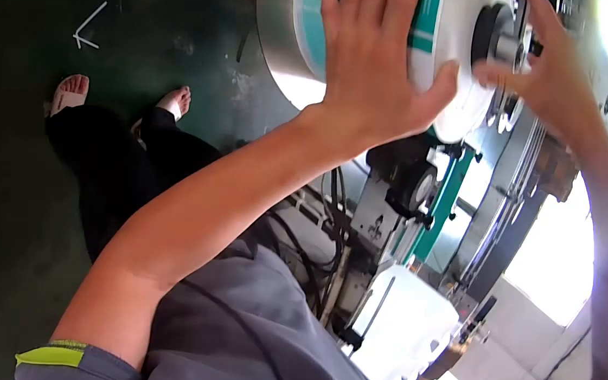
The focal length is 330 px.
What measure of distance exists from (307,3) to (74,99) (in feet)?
3.268

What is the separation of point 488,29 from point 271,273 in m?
0.390

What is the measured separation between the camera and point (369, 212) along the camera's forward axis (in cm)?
110.4

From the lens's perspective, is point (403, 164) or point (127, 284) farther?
point (403, 164)

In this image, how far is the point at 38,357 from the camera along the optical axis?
0.158m

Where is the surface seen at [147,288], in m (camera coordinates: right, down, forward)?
(-0.133, 0.085, 0.255)

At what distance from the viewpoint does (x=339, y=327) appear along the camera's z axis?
1.237 metres

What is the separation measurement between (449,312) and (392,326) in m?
0.222

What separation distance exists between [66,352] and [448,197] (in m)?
1.072

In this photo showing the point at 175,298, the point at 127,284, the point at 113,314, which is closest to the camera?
the point at 113,314

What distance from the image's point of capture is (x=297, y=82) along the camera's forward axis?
1.276ft

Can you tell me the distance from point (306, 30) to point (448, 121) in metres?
0.178

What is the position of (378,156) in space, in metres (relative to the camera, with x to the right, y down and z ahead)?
(0.214, -0.093, 0.929)

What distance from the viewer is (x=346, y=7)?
0.830ft

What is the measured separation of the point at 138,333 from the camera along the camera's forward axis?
219 millimetres

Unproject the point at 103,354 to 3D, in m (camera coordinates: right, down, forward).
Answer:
(-0.131, 0.113, 0.175)

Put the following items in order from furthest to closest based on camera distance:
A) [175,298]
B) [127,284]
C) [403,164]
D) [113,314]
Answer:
[403,164] > [175,298] > [127,284] > [113,314]

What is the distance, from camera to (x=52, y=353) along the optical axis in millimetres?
160

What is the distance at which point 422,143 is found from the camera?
0.922 m

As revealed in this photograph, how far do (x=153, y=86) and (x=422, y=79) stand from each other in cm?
113.4

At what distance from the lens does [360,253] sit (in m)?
1.172

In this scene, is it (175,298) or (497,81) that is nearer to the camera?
(497,81)
